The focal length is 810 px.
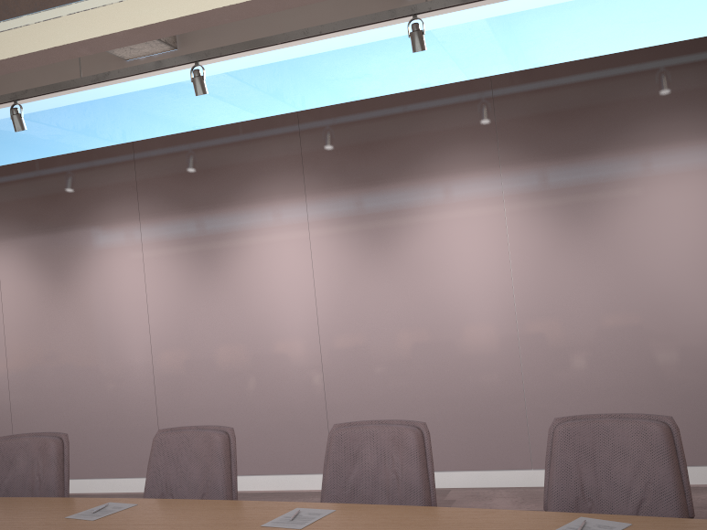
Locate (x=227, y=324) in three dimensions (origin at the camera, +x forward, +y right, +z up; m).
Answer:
(6.72, -1.05, -0.50)

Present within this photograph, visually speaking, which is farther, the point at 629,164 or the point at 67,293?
the point at 67,293

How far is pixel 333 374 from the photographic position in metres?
6.42

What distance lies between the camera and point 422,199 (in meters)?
6.21

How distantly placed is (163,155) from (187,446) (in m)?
3.65

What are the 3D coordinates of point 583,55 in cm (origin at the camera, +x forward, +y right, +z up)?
(616, 173, 158)

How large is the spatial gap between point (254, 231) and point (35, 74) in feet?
8.72

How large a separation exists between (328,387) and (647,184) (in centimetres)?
282

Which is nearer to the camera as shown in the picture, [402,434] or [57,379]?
[402,434]

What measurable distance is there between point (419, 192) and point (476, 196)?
435mm

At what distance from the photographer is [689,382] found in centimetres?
561

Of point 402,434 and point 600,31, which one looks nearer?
point 402,434

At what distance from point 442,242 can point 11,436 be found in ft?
10.8

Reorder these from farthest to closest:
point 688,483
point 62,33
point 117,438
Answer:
point 117,438 → point 688,483 → point 62,33

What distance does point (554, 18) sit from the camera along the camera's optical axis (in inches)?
245

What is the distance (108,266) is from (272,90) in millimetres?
2103

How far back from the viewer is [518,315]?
5.97 m

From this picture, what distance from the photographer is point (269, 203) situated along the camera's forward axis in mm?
6609

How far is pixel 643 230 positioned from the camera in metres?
5.71

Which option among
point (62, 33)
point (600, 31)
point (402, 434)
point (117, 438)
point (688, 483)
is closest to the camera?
point (62, 33)

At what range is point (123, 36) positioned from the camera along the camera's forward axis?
4.55 meters

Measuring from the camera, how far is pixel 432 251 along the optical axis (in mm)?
6181

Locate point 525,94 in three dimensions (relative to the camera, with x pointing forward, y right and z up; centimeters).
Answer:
(597, 126, 125)
